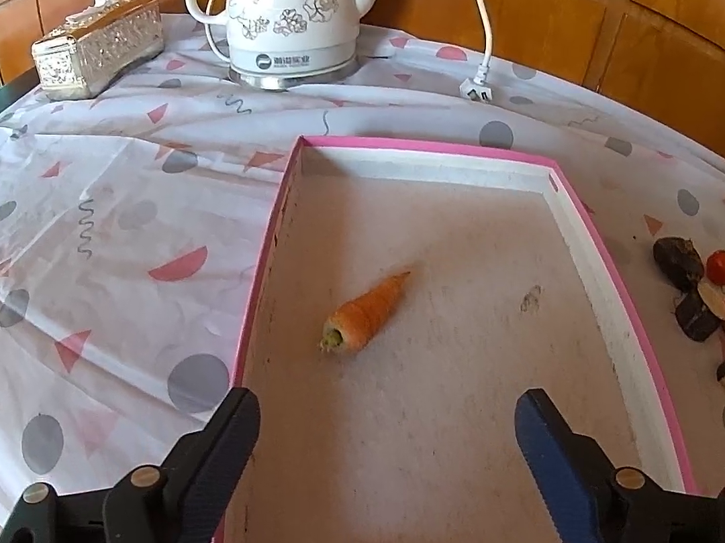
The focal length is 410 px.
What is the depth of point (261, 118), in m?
0.323
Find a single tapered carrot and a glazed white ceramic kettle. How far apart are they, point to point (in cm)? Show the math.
Single tapered carrot: pixel (366, 313), depth ≈ 18.4 cm
Glazed white ceramic kettle: pixel (287, 7), depth ≈ 32.6 cm
Offset in the image plane ≈ 29.1 cm
Depth offset = 32.6 - 18.4 = 14.2 cm
Straight-line distance = √(offset in the image plane² + depth offset²) = √(29.1² + 14.2²) = 32.4 cm
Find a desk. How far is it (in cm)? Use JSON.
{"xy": [54, 251], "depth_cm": 21.7}
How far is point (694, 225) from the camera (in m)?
0.324
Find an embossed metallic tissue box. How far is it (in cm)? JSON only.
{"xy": [96, 47], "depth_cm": 35.7}
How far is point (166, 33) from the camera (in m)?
0.494
